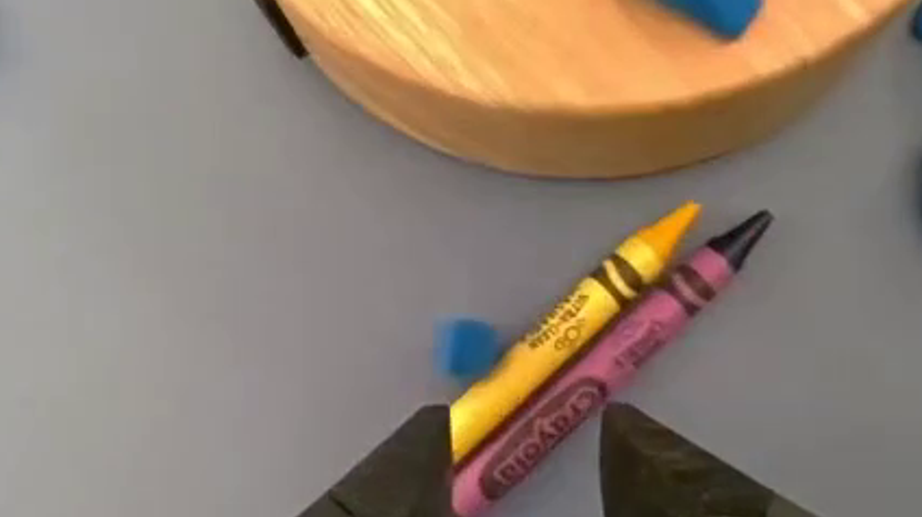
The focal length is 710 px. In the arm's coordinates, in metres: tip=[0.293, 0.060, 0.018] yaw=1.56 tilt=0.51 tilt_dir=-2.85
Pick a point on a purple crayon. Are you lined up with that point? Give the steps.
Purple crayon: at (609, 374)
Spot straight below the gripper: (542, 434)
Gap right in the picture ≈ 0.012 m
Gap up in the picture ≈ 0.011 m
Picture right, in the arm's axes = (cos(yaw), sin(yaw)) = (cos(1.56), sin(1.56)) = (0.011, 1.000)
Picture up, in the arm's axes = (-sin(yaw), cos(yaw)) = (-1.000, 0.011)
Move = gap right × picture right + gap up × picture up = 0.012 × (0.011, 1.000) + 0.011 × (-1.000, 0.011) = (-0.011, 0.012) m
Goal = tip + move = (0.293, 0.060) + (-0.011, 0.012) = (0.282, 0.072) m
Distance to move = √((-0.011)² + 0.012²) = 0.016 m
Lined up (within 0.02 m)? 0.016 < 0.02, so yes
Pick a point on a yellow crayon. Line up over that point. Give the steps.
Yellow crayon: at (581, 322)
Spot straight below the gripper: (542, 434)
Gap right in the picture ≈ 0.007 m
Gap up in the picture ≈ 0.021 m
Picture right, in the arm's axes = (cos(yaw), sin(yaw)) = (cos(1.56), sin(1.56)) = (0.011, 1.000)
Picture up, in the arm's axes = (-sin(yaw), cos(yaw)) = (-1.000, 0.011)
Move = gap right × picture right + gap up × picture up = 0.007 × (0.011, 1.000) + 0.021 × (-1.000, 0.011) = (-0.021, 0.007) m
Goal = tip + move = (0.293, 0.060) + (-0.021, 0.007) = (0.272, 0.067) m
Distance to move = √((-0.021)² + 0.007²) = 0.022 m
Lined up before moving (within 0.02 m)? 0.022 ≥ 0.02, so no
